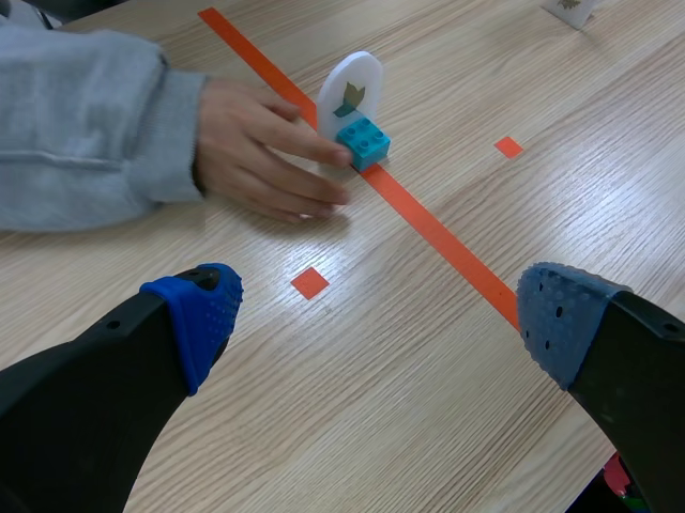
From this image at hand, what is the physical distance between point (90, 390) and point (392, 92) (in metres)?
0.374

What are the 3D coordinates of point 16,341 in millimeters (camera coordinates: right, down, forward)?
(-219, 51, 276)

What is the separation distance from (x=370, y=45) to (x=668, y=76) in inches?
11.46

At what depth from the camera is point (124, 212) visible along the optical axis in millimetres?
298

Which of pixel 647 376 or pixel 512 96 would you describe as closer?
pixel 647 376

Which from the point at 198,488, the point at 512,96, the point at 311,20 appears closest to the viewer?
the point at 198,488

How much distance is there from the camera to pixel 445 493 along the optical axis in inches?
9.64

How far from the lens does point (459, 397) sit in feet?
0.883

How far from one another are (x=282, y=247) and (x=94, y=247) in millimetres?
138

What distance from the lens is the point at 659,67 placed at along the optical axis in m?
0.411

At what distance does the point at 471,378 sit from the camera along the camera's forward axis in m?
0.274

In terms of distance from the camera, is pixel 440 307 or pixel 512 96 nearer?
pixel 440 307

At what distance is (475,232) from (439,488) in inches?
7.13

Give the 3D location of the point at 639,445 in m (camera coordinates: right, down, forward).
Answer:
(0.057, 0.035, 0.081)

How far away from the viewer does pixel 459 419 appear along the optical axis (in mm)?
263

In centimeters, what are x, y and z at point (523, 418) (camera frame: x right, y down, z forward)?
(11.2, 9.7, 26.4)

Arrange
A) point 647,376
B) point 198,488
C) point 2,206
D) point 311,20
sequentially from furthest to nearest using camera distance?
point 311,20 → point 2,206 → point 198,488 → point 647,376

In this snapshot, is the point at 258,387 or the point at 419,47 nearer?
the point at 258,387

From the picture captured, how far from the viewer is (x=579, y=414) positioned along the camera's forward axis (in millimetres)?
266

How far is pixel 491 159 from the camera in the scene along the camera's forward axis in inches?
13.97

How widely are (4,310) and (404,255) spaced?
0.281 m

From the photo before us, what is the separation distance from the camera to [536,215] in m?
0.332
